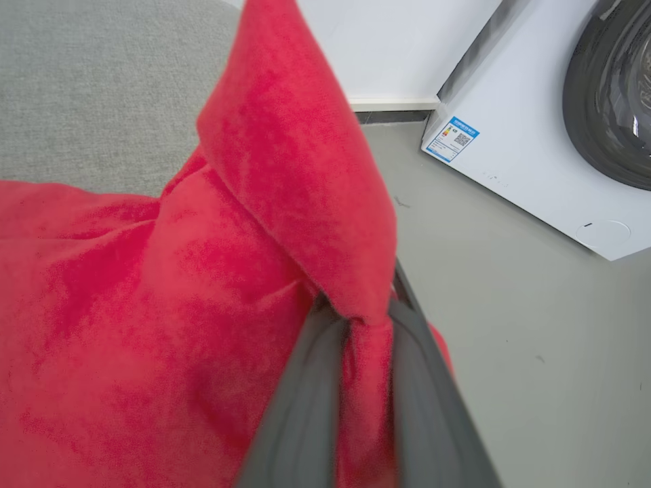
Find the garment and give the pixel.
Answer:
(131, 306)

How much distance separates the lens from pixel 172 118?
0.620 ft

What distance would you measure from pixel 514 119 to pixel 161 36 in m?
0.567

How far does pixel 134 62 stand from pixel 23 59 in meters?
0.051

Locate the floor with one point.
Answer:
(537, 325)

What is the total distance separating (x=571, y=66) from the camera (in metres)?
0.459

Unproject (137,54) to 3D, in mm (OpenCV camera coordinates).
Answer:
(-111, -113, 203)

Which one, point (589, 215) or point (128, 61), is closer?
point (128, 61)

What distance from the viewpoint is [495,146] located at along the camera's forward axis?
23.46 inches

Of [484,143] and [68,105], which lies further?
[484,143]

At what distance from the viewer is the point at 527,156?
58.9cm

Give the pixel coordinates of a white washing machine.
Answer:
(523, 183)

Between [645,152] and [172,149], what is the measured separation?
686 millimetres

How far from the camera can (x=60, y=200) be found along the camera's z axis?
13.8 cm

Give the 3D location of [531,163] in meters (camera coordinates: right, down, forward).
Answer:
(0.394, -0.156, 0.593)

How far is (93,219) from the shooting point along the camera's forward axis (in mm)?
137

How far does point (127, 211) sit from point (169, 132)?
63 mm

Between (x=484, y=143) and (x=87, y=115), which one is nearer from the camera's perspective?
(x=87, y=115)

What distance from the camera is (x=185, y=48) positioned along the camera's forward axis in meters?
0.220

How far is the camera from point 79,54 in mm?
188
